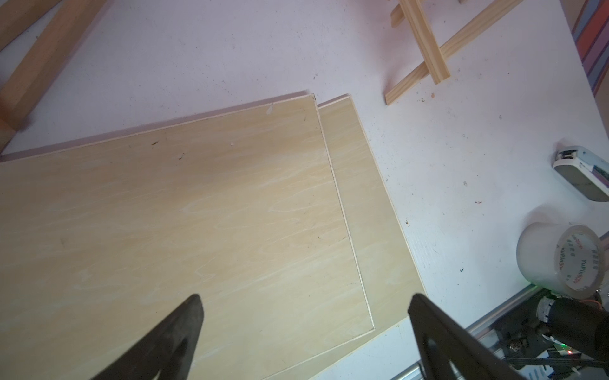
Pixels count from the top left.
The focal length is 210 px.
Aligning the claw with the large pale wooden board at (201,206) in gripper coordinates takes 126 mm left and 48 mm down.
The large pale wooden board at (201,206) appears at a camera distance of 258 mm.
